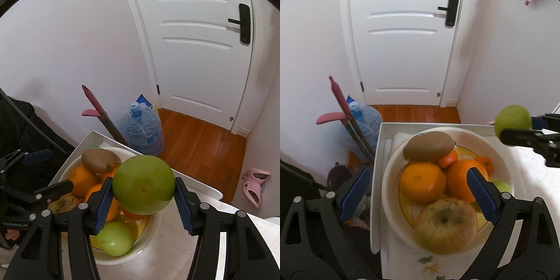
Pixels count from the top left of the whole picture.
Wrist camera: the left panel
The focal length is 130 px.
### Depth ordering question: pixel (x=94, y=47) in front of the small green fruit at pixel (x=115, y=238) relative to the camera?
no

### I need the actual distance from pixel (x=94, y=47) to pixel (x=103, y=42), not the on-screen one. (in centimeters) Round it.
7 cm

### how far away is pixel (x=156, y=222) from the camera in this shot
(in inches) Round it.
6 in

